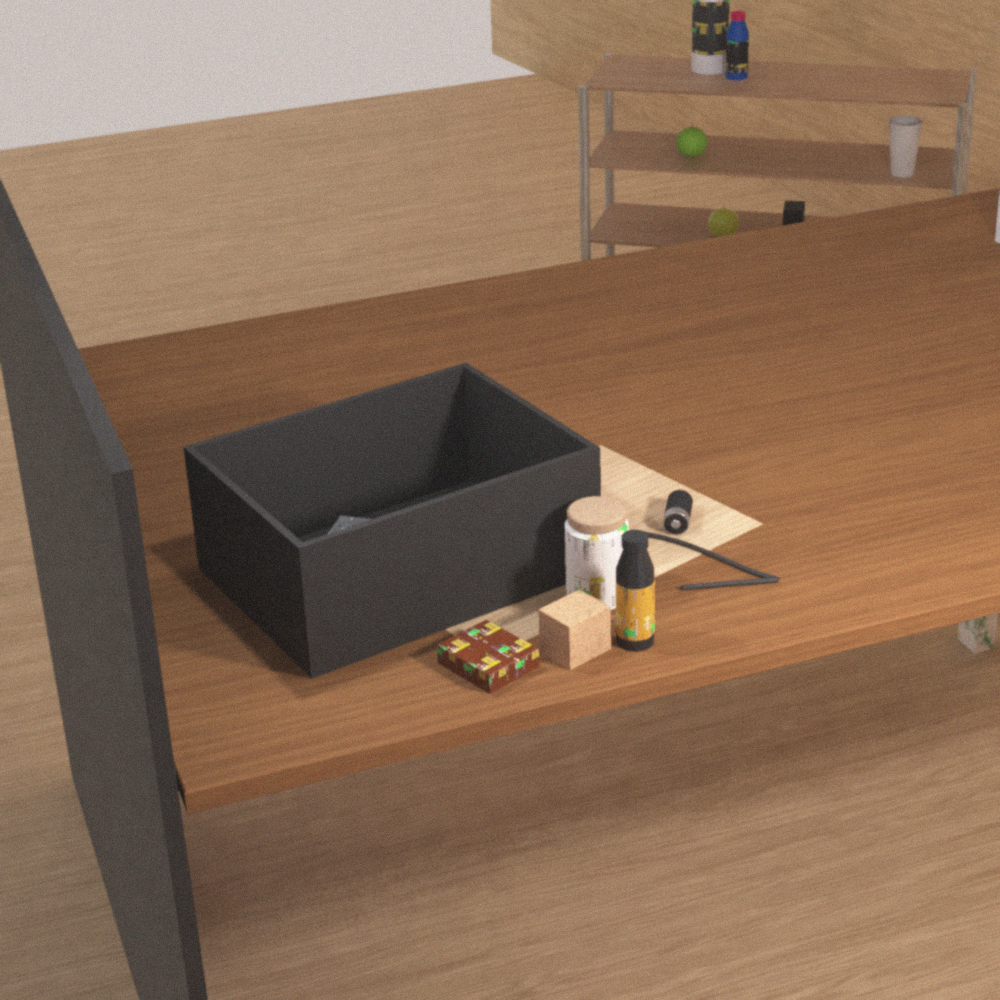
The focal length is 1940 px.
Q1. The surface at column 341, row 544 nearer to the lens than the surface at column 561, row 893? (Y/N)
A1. Y

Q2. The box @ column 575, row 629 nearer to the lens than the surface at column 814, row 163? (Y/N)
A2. Y

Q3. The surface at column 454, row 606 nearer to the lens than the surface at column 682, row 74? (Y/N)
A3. Y

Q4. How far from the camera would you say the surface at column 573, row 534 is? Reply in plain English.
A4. 2.24 metres, roughly.

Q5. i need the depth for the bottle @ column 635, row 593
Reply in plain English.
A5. Looks like 2.17 metres.

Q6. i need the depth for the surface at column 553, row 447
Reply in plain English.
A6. About 2.36 metres from the camera.

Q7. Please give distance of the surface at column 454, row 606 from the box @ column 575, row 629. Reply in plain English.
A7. roughly 0.17 metres

